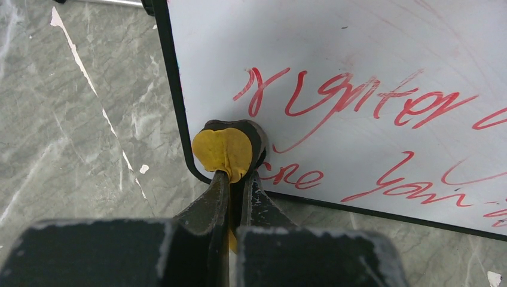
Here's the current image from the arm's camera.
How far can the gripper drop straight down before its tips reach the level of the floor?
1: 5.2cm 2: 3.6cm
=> 2
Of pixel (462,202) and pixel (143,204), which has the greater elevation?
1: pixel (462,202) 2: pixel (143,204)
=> 1
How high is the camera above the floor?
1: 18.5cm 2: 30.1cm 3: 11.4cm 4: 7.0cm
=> 1
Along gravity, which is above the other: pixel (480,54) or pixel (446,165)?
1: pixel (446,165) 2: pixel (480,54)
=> 2
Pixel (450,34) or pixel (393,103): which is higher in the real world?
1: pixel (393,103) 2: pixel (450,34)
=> 2
